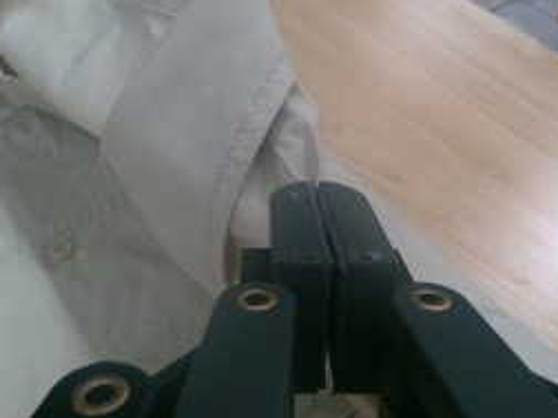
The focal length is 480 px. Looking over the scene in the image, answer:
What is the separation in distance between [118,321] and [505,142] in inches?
10.46

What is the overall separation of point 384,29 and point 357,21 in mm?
22

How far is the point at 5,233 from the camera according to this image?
0.671ft

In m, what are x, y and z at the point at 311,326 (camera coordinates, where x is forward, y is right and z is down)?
(0.078, 0.005, 0.019)

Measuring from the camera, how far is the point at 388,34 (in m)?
0.379

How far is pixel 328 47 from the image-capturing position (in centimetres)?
35.0

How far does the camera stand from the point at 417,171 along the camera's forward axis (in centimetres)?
28.7

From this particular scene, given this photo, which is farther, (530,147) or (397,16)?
(397,16)

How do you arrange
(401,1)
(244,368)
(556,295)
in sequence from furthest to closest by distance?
(401,1) > (556,295) > (244,368)

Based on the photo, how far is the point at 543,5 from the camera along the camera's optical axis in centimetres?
197.5

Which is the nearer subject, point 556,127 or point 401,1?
point 556,127

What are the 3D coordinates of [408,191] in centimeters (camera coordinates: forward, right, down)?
(27.5, 7.4, -1.0)

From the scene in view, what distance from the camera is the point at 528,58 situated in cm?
39.7

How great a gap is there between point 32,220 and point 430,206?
203 mm

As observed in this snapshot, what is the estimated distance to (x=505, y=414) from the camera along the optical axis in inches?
1.98

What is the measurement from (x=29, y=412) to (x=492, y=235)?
0.234m

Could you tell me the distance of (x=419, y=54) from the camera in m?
0.369
